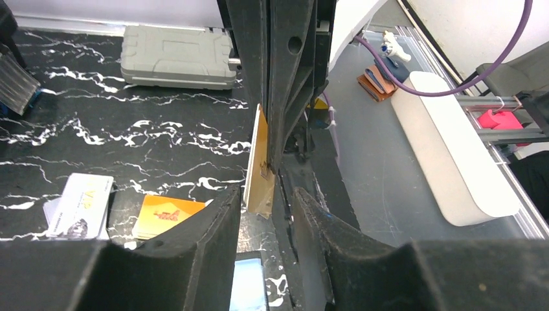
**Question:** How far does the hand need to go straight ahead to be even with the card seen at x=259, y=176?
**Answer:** 1.3 centimetres.

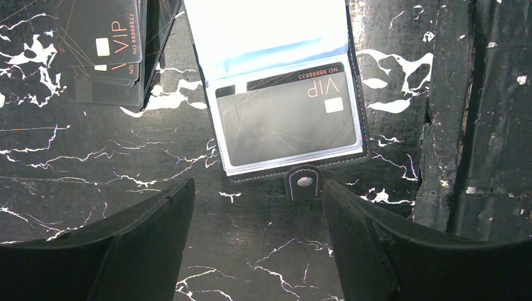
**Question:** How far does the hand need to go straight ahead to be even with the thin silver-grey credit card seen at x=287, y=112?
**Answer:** 5.2 centimetres.

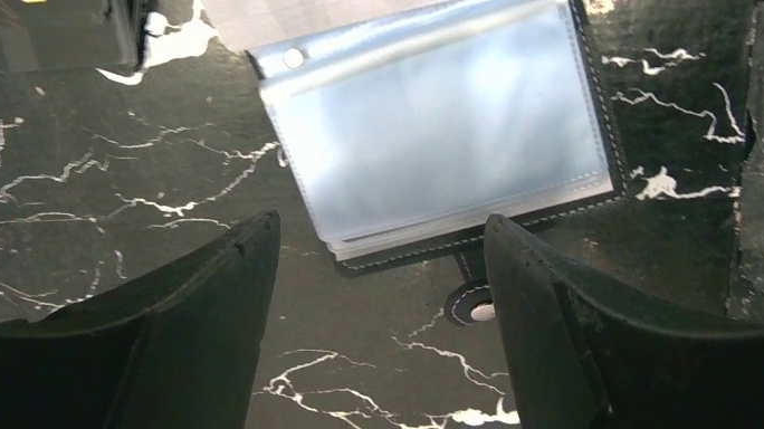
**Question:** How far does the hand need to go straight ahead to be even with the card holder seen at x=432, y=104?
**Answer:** 2.8 centimetres.

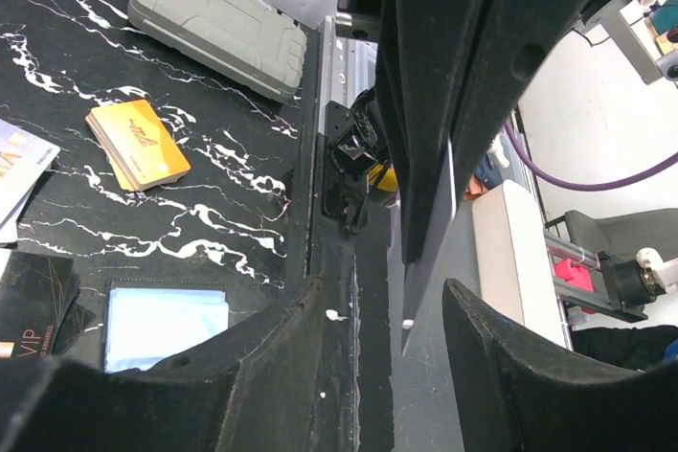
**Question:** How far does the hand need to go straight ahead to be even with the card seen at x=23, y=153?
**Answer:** 18.5 centimetres.

